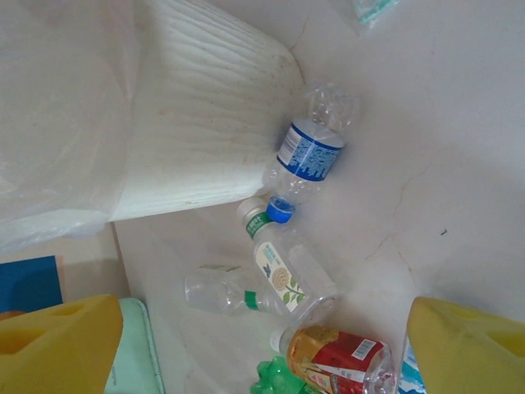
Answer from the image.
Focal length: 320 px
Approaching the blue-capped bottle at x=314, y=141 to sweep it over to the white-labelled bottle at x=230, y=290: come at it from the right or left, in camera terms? right
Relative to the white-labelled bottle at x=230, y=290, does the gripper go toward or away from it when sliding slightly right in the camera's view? away from
